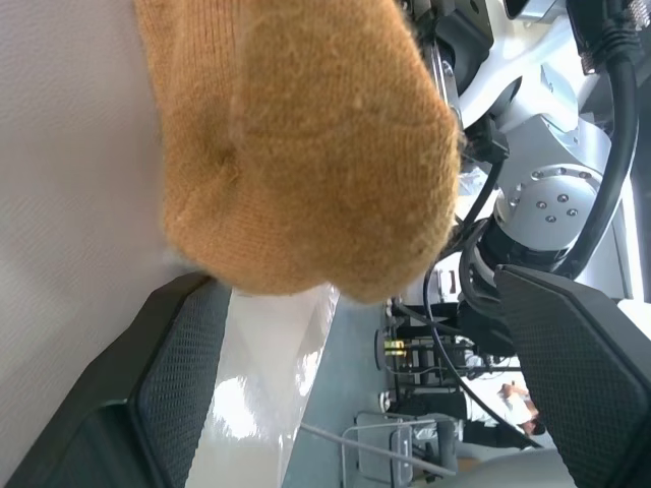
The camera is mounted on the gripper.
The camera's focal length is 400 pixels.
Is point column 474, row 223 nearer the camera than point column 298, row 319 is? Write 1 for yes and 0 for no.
0
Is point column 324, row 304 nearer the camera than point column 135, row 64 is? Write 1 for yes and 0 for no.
0
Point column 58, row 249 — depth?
Approx. 2.7 inches
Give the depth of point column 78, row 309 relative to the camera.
Approx. 2.7 inches
